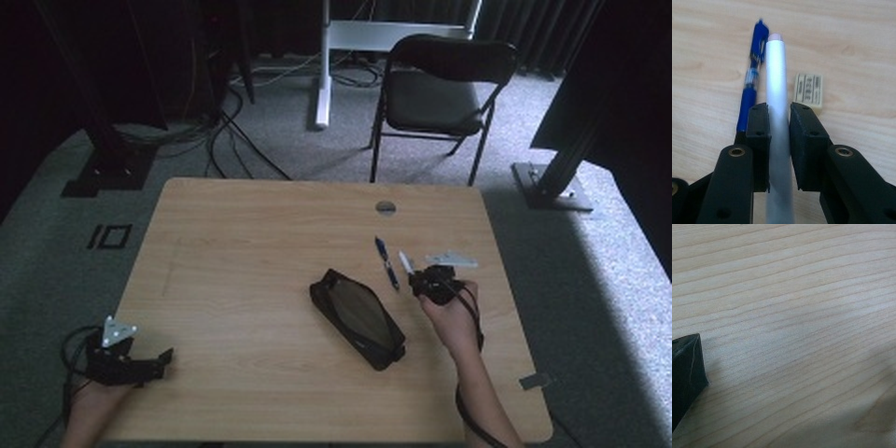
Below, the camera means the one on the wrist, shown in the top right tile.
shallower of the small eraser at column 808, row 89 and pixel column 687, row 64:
The small eraser at column 808, row 89
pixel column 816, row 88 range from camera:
16.3 cm
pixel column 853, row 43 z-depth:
20.9 cm
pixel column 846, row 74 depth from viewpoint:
18.8 cm
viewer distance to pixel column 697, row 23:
22.2 cm
